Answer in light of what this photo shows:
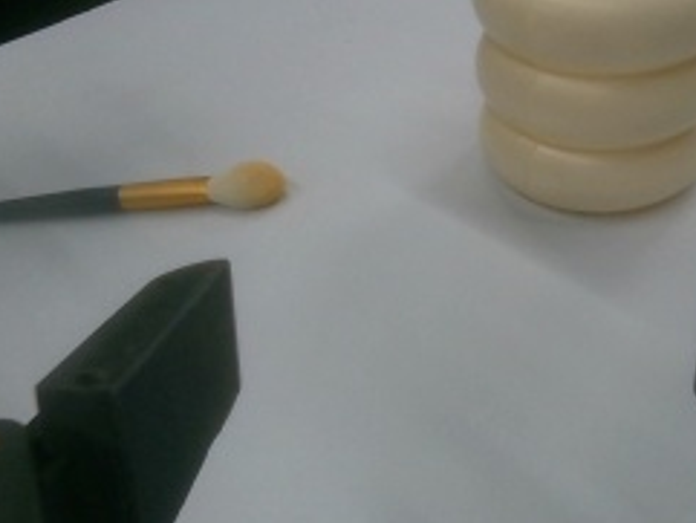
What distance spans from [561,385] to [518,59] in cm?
12.1

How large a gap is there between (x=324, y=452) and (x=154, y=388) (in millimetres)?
142

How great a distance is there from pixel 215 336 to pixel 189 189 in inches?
9.12

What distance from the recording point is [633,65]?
20.5 cm

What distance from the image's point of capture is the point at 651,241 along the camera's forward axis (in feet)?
0.797

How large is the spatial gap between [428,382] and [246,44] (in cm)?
30.8

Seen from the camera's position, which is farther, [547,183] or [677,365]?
[547,183]

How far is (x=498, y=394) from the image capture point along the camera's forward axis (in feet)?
0.684

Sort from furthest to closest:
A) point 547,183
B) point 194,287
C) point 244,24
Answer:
point 244,24 > point 547,183 > point 194,287

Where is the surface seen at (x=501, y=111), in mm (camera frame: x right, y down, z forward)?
(63, -62, 252)

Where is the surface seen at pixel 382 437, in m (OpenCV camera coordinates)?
(0.012, 0.058, 0.207)

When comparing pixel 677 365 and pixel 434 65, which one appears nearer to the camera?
pixel 677 365

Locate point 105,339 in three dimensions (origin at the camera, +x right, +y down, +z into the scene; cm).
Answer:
(-2.8, 0.9, 7.7)

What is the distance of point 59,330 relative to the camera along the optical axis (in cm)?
27.1

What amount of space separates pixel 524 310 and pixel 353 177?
0.117m

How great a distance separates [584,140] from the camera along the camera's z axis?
0.231 metres

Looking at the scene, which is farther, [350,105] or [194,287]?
[350,105]

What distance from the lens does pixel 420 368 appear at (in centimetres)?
22.3

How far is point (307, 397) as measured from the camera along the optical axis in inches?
8.80

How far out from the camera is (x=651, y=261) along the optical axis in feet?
0.774

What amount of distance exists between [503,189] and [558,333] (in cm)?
8.6

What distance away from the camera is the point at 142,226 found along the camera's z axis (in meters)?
0.312

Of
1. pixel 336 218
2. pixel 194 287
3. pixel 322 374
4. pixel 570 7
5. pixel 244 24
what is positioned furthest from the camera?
pixel 244 24
